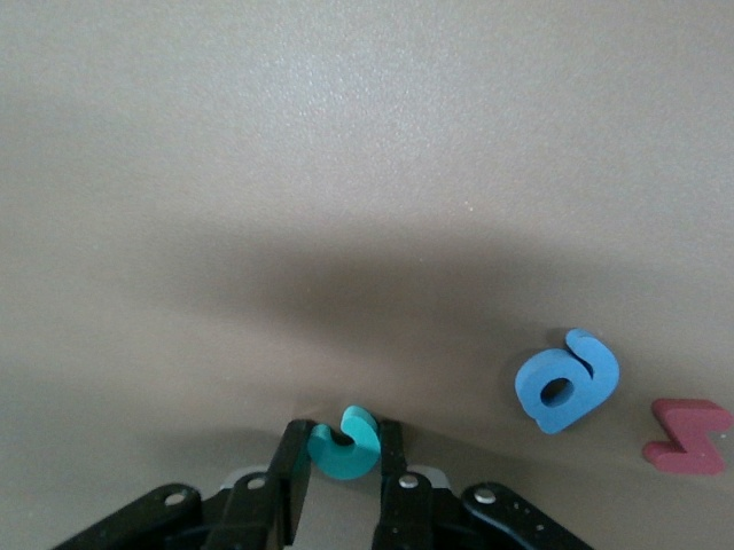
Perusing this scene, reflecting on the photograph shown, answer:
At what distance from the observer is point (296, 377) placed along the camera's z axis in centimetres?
15.5

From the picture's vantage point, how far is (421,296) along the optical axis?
14.8 centimetres

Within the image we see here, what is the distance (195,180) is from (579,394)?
14.2 cm

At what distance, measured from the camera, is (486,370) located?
153 mm

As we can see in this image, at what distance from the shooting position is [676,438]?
14.7 centimetres

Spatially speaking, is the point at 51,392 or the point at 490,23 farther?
the point at 51,392

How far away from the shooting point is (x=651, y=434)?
0.513 ft

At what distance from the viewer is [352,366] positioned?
15.4 centimetres

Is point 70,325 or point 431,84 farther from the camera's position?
point 70,325

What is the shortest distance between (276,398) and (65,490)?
0.093 m

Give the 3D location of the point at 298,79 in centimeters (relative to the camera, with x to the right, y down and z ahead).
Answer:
(-2.2, -6.0, 13.3)

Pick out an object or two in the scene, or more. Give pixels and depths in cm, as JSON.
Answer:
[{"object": "red letter", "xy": [687, 435], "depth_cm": 14.6}, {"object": "blue rounded letter", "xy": [567, 383], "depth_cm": 14.9}]

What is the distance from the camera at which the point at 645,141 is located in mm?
134

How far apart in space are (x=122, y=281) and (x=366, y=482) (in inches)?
4.46

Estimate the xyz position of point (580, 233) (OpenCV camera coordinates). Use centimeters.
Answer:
(6.7, -1.5, 14.1)

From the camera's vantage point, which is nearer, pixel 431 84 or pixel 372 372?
pixel 431 84

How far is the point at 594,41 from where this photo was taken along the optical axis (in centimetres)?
12.8

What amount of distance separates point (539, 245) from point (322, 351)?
8.0cm
